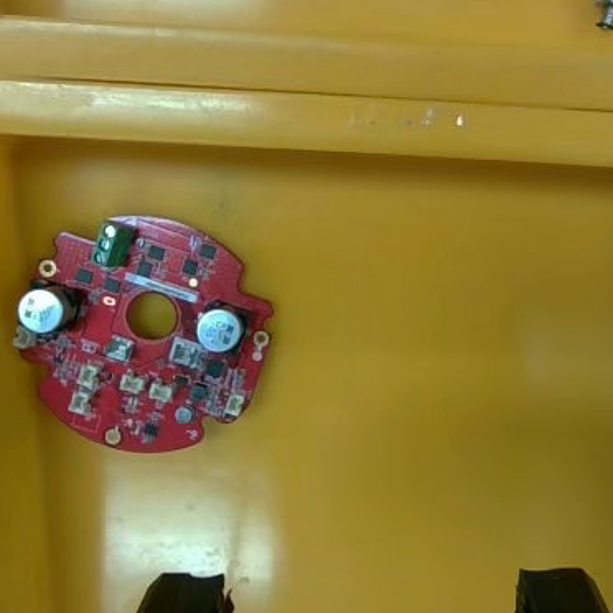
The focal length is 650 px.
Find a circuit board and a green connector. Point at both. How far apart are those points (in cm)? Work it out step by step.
Circuit board: pixel (98, 373), depth ≈ 24.5 cm
Green connector: pixel (114, 244), depth ≈ 23.3 cm
Difference across the image ≈ 4.9 cm
Depth difference = 24.5 − 23.3 = 1.2 cm
Distance = √(difference across the image² + depth difference²) = √(4.9² + 1.2²) = 5.0 cm
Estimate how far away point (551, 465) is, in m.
0.280
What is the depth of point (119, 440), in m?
0.252
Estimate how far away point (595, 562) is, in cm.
29.5
